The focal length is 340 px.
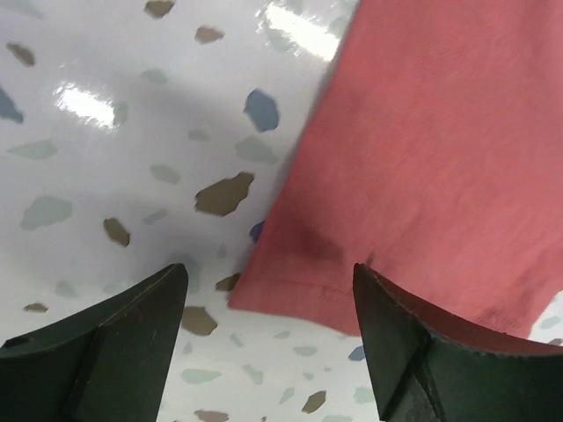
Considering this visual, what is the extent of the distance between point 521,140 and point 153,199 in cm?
16.3

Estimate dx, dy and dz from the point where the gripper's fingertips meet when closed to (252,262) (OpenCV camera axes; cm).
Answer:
(-0.8, -0.2, 0.7)

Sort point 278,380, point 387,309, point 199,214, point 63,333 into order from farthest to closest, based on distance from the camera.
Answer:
point 278,380, point 199,214, point 387,309, point 63,333

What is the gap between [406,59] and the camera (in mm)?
129

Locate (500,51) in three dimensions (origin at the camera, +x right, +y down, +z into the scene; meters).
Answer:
(0.084, -0.064, 0.134)

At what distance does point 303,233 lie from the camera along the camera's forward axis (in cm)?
15.4

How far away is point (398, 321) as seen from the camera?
0.090 metres

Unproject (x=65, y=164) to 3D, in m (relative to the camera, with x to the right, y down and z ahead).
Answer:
(-0.080, -0.018, 0.123)

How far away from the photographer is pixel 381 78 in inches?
5.13

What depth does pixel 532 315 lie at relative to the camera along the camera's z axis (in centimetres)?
21.1

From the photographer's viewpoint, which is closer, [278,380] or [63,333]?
[63,333]

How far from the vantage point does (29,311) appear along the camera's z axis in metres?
0.145

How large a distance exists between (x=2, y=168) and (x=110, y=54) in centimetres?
5.7

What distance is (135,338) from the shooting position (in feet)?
0.312

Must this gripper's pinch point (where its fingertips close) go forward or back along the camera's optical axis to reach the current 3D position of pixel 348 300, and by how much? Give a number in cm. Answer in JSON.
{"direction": "forward", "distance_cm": 2.8}

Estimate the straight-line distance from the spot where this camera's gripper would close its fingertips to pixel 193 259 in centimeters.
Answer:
3.3

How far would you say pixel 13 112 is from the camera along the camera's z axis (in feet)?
0.370

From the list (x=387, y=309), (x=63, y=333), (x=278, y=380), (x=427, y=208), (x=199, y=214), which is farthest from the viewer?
(x=278, y=380)

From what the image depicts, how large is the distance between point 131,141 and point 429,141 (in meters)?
0.119

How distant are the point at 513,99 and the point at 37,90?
0.596 ft

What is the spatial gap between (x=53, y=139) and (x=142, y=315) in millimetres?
71

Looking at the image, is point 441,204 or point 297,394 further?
point 297,394

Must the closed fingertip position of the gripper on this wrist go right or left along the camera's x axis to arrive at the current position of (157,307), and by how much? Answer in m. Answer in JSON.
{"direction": "left", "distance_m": 0.035}

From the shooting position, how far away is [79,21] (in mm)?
105

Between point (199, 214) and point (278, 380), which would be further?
point (278, 380)

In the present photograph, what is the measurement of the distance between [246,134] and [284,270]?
66mm

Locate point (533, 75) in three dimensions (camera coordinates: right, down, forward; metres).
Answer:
(0.103, -0.058, 0.141)
